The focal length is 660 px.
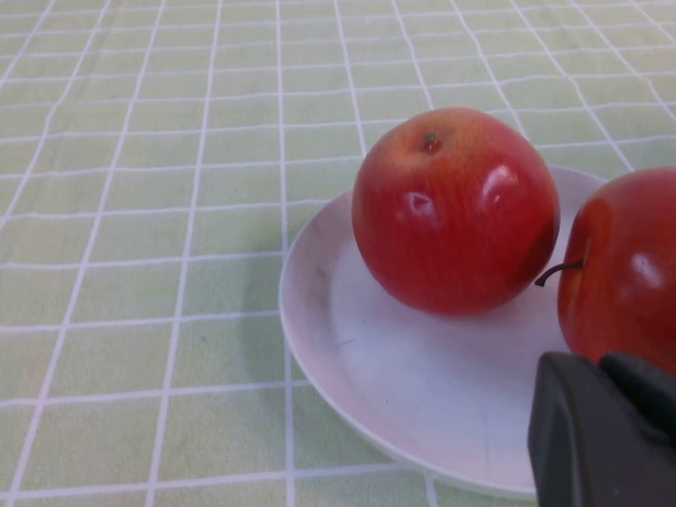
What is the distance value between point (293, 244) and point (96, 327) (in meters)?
0.093

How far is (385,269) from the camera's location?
0.247 meters

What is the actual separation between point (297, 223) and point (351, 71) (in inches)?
6.67

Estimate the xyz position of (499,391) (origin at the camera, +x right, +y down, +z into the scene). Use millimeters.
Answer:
(61, 52, 253)

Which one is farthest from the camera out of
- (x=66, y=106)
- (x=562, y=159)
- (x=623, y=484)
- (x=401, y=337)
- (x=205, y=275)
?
(x=66, y=106)

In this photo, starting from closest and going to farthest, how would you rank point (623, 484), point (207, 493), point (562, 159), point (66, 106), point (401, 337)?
point (623, 484) → point (207, 493) → point (401, 337) → point (562, 159) → point (66, 106)

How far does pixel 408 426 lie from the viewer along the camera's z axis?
0.241 metres

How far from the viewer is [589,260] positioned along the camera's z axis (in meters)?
0.220

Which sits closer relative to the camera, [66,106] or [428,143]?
[428,143]

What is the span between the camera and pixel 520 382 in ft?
0.838

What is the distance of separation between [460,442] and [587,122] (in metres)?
0.246

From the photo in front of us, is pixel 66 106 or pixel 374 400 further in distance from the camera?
pixel 66 106

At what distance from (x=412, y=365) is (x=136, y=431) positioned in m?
0.108

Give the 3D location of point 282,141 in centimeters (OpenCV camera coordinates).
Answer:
(-3.3, -6.8, 39.8)

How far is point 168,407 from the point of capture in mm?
255

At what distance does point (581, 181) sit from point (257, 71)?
0.243 metres

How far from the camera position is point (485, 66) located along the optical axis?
46.3 centimetres

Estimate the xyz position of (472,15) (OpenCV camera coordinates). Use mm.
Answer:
(106, -187, 528)

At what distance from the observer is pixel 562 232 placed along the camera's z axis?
32.1cm

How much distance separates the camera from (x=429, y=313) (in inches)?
10.08

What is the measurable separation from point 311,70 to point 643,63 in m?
0.227

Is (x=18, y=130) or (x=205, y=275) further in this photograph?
(x=18, y=130)

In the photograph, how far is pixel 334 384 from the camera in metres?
0.250
